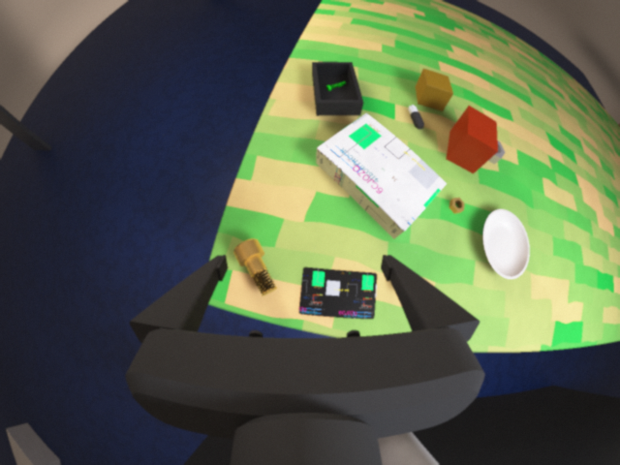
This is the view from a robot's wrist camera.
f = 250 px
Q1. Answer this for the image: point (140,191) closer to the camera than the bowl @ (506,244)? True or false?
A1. false

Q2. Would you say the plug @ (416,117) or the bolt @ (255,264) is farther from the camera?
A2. plug

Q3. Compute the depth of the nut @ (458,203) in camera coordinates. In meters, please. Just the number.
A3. 0.295

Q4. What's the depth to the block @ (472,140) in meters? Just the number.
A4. 0.260

